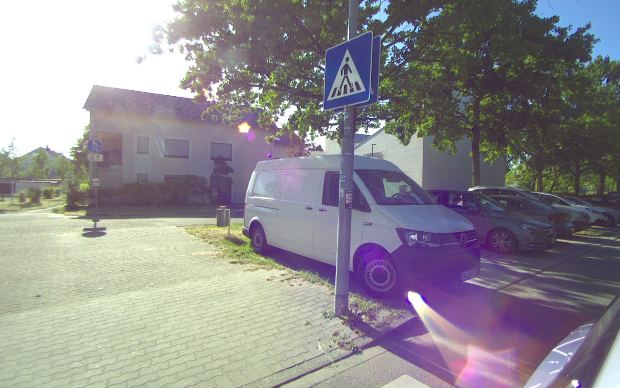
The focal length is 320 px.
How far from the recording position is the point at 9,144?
3162 centimetres

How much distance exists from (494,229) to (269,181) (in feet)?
19.7

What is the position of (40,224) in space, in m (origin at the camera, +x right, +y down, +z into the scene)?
(-8.49, 1.06, 10.27)

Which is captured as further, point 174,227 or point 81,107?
point 81,107

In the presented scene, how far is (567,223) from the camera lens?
9.30m

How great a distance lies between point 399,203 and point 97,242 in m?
7.08

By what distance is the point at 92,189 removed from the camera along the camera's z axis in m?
23.9

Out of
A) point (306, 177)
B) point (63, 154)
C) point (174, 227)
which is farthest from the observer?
point (63, 154)

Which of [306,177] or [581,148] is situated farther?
[581,148]

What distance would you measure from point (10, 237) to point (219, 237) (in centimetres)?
518

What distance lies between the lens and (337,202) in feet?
16.9

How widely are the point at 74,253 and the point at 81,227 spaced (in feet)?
13.9

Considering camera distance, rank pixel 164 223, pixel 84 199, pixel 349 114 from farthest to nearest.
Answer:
pixel 84 199 → pixel 164 223 → pixel 349 114

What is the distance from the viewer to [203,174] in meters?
27.7

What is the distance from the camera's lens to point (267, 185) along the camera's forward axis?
716 centimetres

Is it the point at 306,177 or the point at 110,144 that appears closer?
the point at 306,177

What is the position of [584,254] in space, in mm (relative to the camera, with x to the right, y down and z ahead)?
(6985, 1546, 8045)

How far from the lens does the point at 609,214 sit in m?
14.1

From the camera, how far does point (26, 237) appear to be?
8.11 meters

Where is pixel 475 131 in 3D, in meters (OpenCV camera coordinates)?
(10.49, -3.50, 19.78)

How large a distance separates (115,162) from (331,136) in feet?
64.6

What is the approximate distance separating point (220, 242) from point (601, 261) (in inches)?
346

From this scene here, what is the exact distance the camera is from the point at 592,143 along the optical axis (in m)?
30.5
